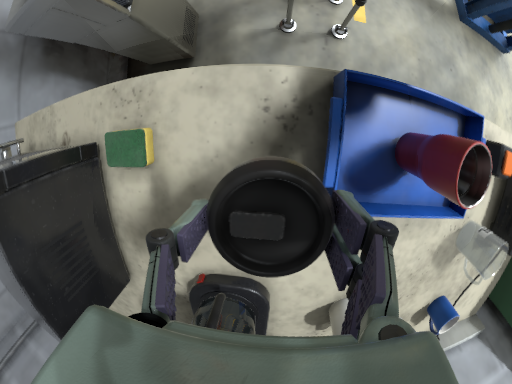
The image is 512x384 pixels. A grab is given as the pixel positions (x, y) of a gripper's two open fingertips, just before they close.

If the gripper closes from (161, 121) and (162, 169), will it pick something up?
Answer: No

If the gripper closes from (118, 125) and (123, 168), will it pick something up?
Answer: Yes

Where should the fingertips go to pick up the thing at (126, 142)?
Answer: [[129, 123], [133, 169]]

